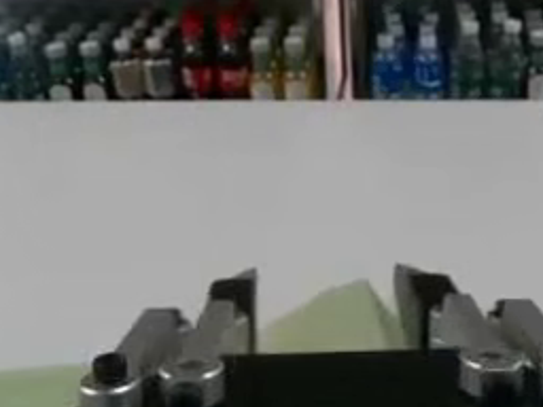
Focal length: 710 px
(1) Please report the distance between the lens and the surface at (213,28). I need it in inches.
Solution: Maybe 58.3 inches.
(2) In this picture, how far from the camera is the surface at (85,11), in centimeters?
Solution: 168.9 centimeters, roughly.
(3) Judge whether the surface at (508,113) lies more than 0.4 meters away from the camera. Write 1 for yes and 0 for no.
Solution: 1
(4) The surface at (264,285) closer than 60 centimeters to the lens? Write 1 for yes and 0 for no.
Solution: 1
